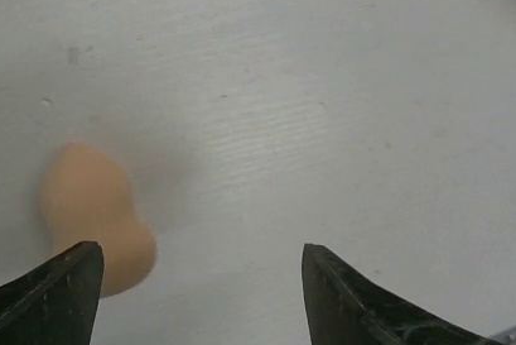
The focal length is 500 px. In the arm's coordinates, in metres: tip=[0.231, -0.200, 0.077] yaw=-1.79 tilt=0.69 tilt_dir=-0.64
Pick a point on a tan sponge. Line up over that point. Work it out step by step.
Tan sponge: at (95, 216)
Going straight down, the gripper lands at: (158, 200)
Offset right in the picture ≈ -0.029 m
Offset up in the picture ≈ 0.004 m
Picture right, in the arm's axes = (cos(yaw), sin(yaw)) = (cos(-1.79), sin(-1.79)) = (-0.217, -0.976)
Picture up, in the arm's axes = (-sin(yaw), cos(yaw)) = (0.976, -0.217)
Move = offset right × picture right + offset up × picture up = -0.029 × (-0.217, -0.976) + 0.004 × (0.976, -0.217) = (0.010, 0.027) m
Target = tip + move = (0.231, -0.200) + (0.010, 0.027) = (0.241, -0.173) m
Distance to move = √(0.010² + 0.027²) = 0.029 m
Already lined up (within 0.02 m)? 0.029 ≥ 0.02, so no
